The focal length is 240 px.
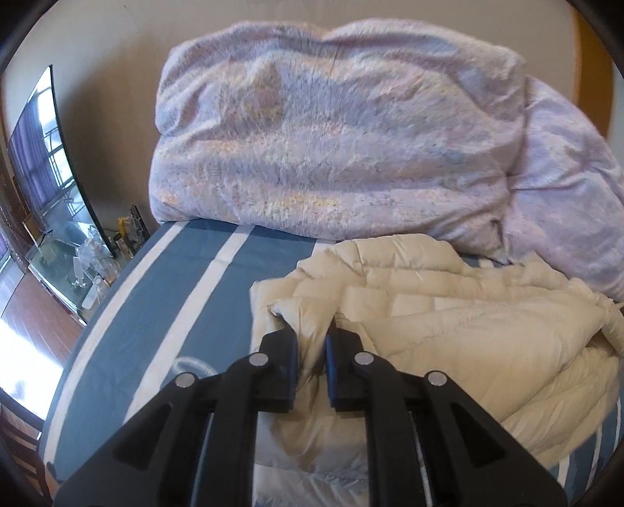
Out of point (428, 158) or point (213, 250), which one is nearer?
point (428, 158)

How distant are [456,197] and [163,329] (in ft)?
1.381

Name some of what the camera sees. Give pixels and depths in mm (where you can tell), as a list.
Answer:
- television (43, 144)
- cream quilted puffer jacket (449, 324)
- cluttered glass stand (74, 269)
- large crumpled lilac duvet (332, 137): 288 mm

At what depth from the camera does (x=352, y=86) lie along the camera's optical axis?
0.241m

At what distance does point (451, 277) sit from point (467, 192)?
0.441 ft

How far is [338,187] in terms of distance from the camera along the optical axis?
0.320 meters

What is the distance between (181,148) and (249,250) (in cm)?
20.6

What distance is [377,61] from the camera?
0.737 ft

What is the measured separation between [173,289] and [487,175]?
47.2cm

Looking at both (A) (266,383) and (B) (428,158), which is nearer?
(A) (266,383)

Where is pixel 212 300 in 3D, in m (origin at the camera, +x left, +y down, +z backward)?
(0.121, 0.056, -0.274)

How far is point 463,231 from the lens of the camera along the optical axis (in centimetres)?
29.5

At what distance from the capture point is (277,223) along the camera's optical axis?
0.337m

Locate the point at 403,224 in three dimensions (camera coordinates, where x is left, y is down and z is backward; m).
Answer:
(-0.123, -0.041, -0.303)

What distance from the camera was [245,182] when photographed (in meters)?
0.329

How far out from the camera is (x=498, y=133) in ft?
0.751

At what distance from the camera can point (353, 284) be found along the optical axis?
24.7 cm

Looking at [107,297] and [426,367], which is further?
[107,297]
